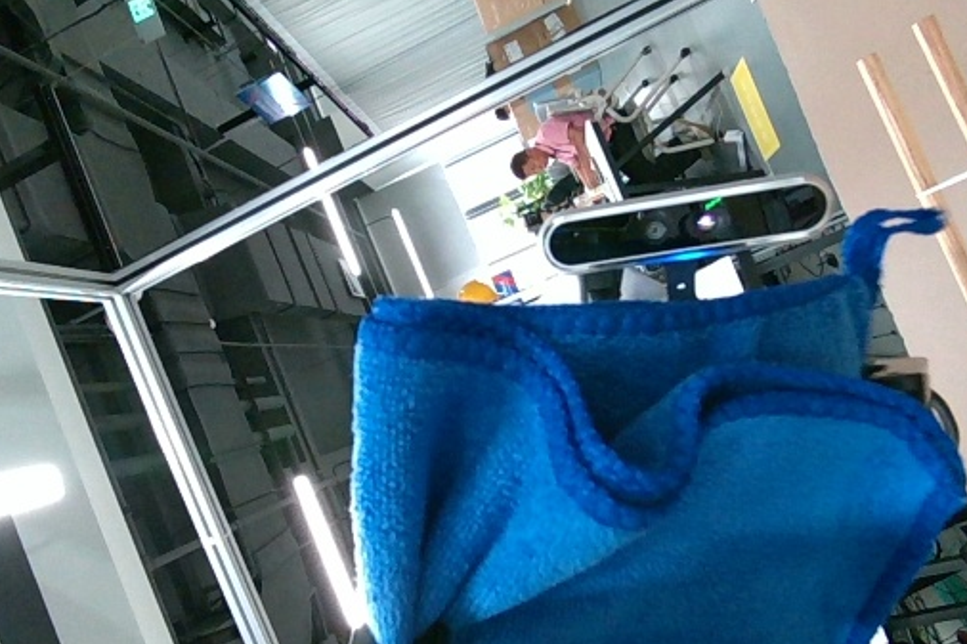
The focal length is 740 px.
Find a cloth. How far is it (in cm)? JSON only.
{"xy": [660, 515], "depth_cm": 13.5}
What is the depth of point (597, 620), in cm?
14.8
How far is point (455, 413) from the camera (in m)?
0.134
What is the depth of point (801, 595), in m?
0.152
